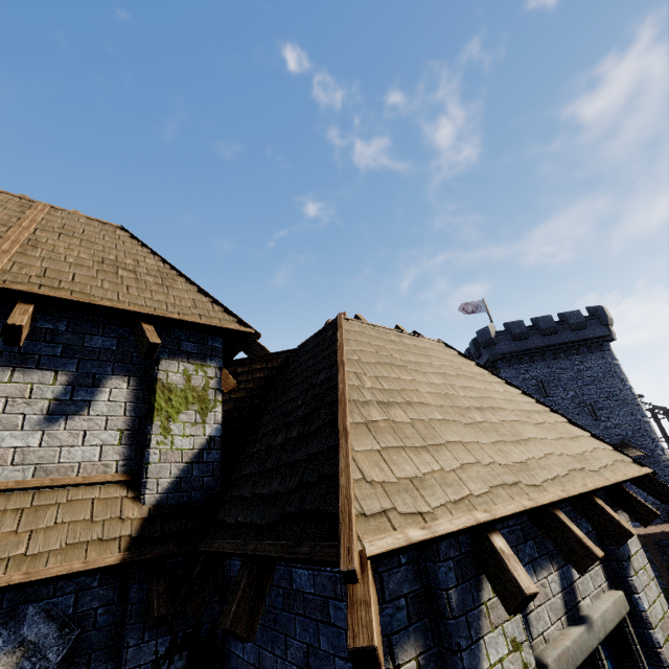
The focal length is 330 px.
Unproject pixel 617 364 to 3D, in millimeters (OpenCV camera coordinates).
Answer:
(24540, 2586, 29031)

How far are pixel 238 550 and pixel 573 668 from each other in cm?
341

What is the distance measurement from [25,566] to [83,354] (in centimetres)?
244

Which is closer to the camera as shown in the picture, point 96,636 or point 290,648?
point 290,648

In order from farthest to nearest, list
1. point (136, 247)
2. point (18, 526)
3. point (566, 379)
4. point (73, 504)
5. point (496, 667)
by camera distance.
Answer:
point (566, 379), point (136, 247), point (73, 504), point (18, 526), point (496, 667)

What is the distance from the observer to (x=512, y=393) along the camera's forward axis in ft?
21.7

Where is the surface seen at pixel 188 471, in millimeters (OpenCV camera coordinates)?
(-1999, 1885, 4586)

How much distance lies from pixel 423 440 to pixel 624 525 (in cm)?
293

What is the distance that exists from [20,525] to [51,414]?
123 centimetres

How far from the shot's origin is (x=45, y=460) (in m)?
3.93

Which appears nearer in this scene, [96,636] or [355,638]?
[355,638]

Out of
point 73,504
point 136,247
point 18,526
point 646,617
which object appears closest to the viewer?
point 18,526

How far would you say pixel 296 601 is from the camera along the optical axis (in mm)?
3172

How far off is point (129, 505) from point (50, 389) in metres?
1.77

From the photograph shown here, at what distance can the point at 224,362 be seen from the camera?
659cm

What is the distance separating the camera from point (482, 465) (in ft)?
11.8

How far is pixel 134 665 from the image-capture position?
3525 millimetres

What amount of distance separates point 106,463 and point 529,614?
16.7 feet

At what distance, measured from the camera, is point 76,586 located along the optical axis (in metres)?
3.66

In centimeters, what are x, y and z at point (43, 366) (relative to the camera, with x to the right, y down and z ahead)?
(-373, 41, 429)

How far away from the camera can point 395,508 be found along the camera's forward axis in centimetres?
249

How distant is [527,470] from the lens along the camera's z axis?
392 centimetres
